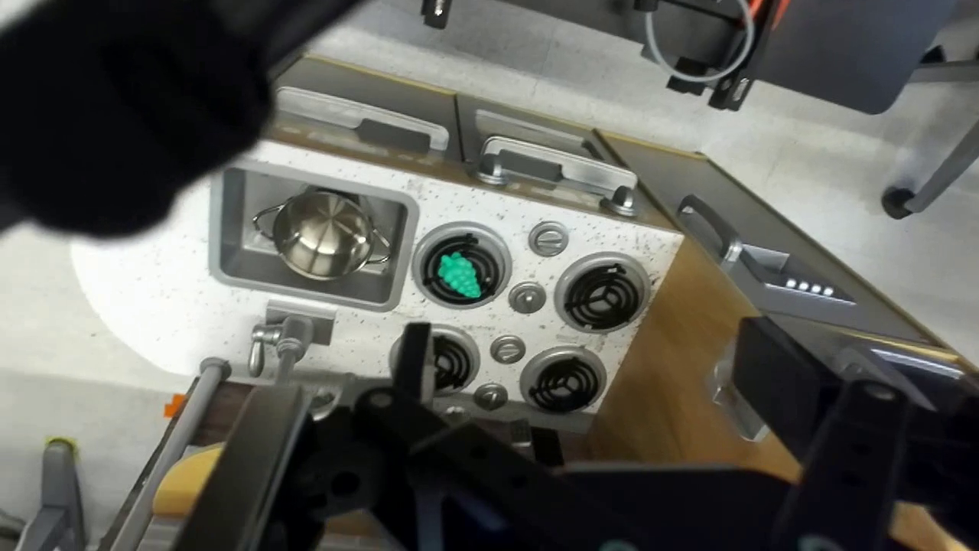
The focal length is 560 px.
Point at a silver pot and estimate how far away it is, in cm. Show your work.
Pixel: (324, 236)
Opposite edges: (306, 191), (336, 278)
Span in pixels = √((336 - 306)² + (278 - 191)²) = 92 px
True span ≈ 12.8 cm
Depth = focal length · true span / span in pixels = 560 · 12.8 / 92 = 77.9 cm
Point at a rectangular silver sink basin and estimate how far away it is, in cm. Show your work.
Pixel: (253, 186)
Opposite edges: (210, 217), (409, 253)
Span in pixels = √((409 - 210)² + (253 - 217)²) = 202 px
True span ≈ 24.7 cm
Depth = focal length · true span / span in pixels = 560 · 24.7 / 202 = 68.5 cm
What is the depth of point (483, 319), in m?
0.792
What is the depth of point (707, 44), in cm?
49.0
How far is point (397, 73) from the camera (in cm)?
115.3
